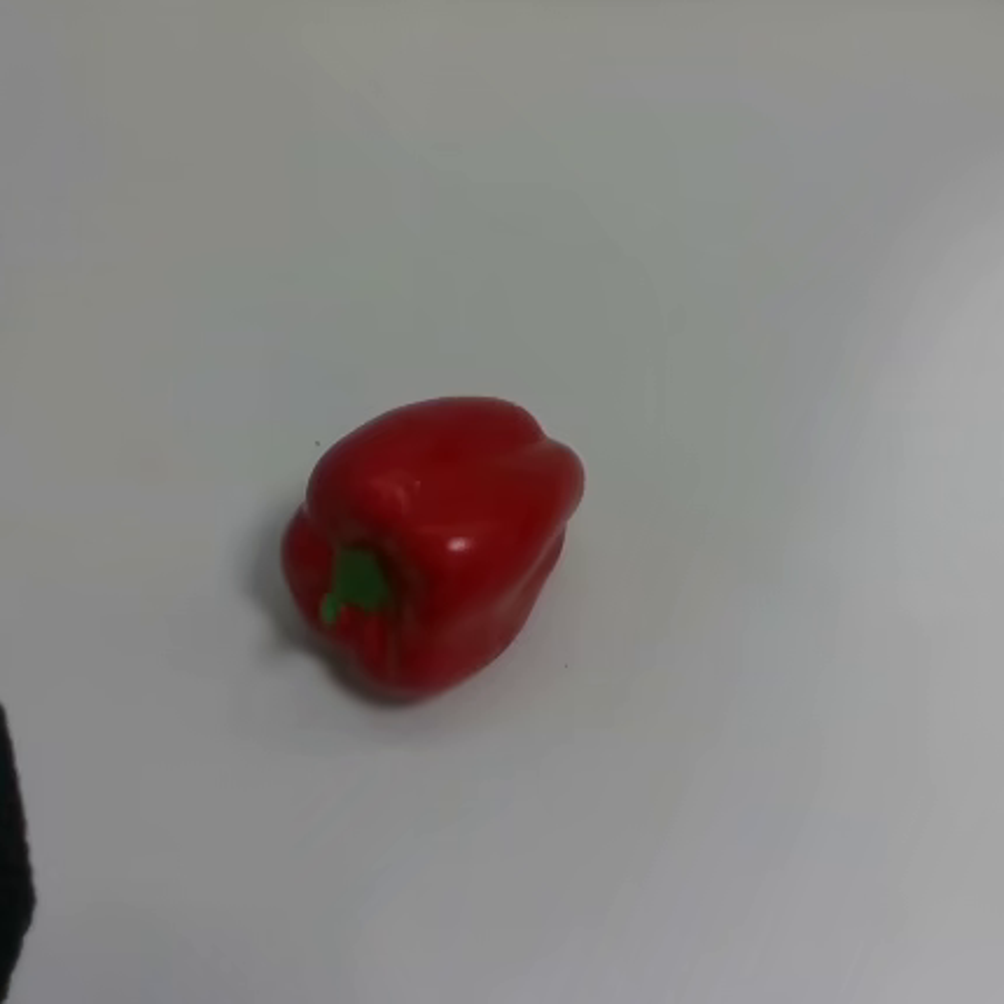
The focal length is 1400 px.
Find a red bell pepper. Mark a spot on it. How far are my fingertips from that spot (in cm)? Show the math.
Where the fingertips would meet: at (638, 813), depth ≈ 12.0 cm
Red bell pepper: at (426, 535), depth ≈ 36.7 cm
Ahead = object depth - fingertip depth = 36.7 - 12.0 = 24.7 cm
Right of the fingertips ≈ -4.6 cm
Down from the fingertips ≈ -0.9 cm
Straight-line distance = sqrt(ahead^2 + right^2 + down^2) = sqrt(24.7^2 + (-4.6)^2 + (-0.9)^2) = 25.1 cm
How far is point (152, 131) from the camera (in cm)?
56.7
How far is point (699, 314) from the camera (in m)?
0.523
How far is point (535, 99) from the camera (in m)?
0.603
